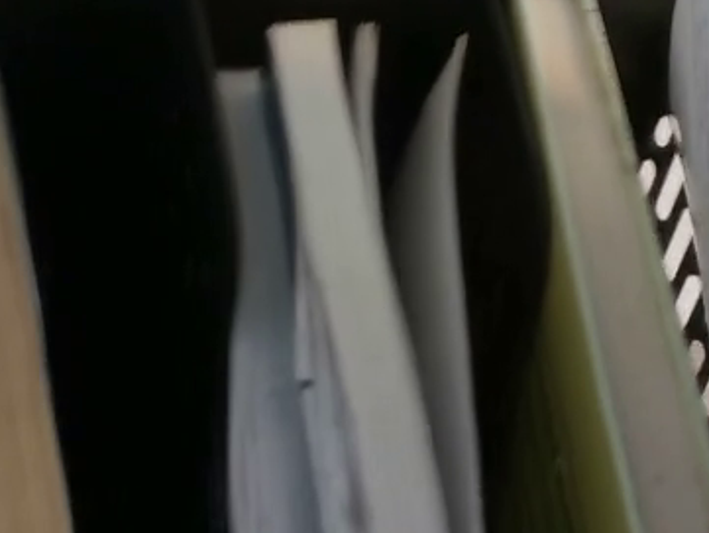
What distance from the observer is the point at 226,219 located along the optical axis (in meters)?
0.230

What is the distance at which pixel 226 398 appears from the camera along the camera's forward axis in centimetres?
21.8

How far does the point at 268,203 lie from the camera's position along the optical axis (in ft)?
0.782

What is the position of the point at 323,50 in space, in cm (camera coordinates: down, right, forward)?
(-4.6, -0.7, 25.0)

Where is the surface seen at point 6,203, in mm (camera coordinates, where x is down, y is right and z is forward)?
(-13, -69, 242)

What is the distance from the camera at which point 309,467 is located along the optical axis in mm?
214

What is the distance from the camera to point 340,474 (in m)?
0.206

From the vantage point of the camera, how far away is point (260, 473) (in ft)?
0.694

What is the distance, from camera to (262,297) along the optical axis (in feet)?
0.744

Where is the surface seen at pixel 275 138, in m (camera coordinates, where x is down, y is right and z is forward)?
(-0.026, -0.016, 0.246)

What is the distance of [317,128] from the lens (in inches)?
9.39

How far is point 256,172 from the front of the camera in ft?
0.795

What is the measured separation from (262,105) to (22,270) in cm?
5.9
